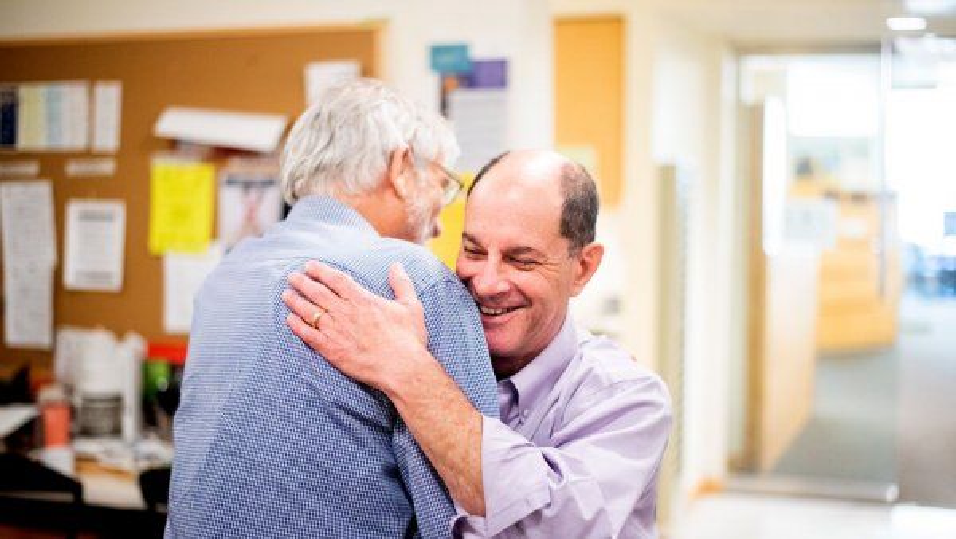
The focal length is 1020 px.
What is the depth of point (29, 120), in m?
3.314
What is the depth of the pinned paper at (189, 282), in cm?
315.2
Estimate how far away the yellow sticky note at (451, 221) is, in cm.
279.5
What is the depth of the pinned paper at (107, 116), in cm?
322.5
